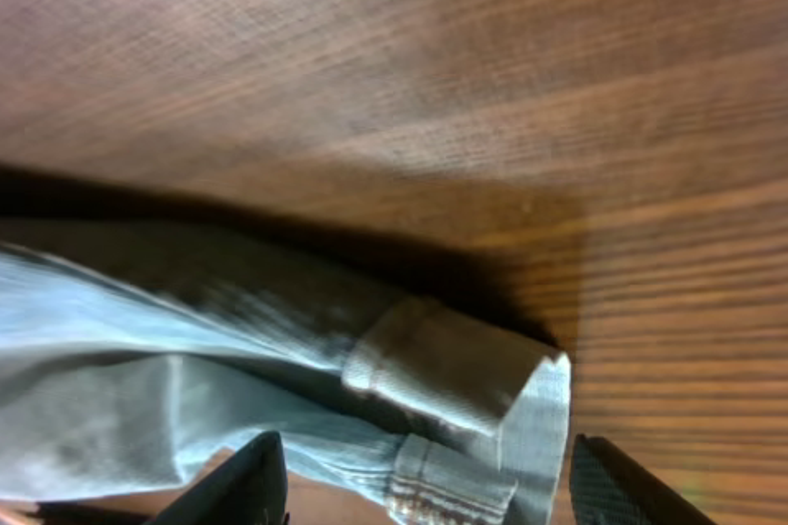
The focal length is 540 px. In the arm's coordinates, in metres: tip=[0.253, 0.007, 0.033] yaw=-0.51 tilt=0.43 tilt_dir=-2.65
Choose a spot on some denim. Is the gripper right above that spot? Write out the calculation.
Denim: pixel (134, 341)
Spot straight below the gripper: (475, 325)
Error right in the image ≈ -0.113 m
Error up in the image ≈ -0.050 m
Image right, in the arm's axes = (cos(yaw), sin(yaw)) = (cos(-0.51), sin(-0.51)) = (0.873, -0.488)
Image up, in the arm's axes = (-sin(yaw), cos(yaw)) = (0.488, 0.873)
Move = error right × image right + error up × image up = -0.113 × (0.873, -0.488) + (-0.050) × (0.488, 0.873) = (-0.123, 0.011) m
New position = tip + move = (0.253, 0.007) + (-0.123, 0.011) = (0.130, 0.018) m
Distance to move = √((-0.123)² + 0.011²) = 0.123 m
Lined up (within 0.02 m)? 0.123 ≥ 0.02, so no
